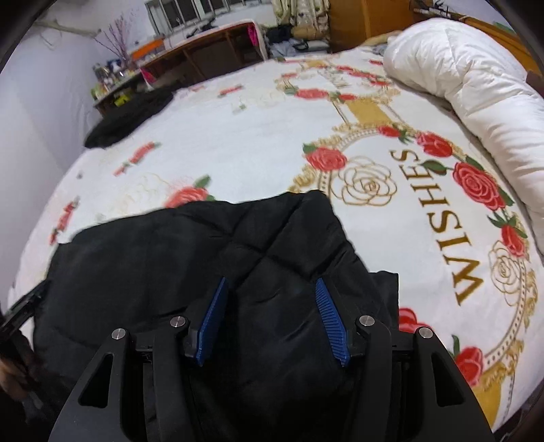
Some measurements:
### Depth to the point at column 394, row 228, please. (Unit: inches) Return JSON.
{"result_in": 8.3}

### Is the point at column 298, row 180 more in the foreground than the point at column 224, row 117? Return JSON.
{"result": true}

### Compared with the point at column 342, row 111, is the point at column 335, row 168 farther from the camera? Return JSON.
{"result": false}

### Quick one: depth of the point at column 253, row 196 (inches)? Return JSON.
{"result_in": 11.5}

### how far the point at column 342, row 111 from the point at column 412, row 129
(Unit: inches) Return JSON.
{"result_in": 6.2}

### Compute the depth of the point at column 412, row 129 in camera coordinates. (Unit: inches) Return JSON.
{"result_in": 12.6}

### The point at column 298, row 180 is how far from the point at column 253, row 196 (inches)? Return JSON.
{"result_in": 2.6}

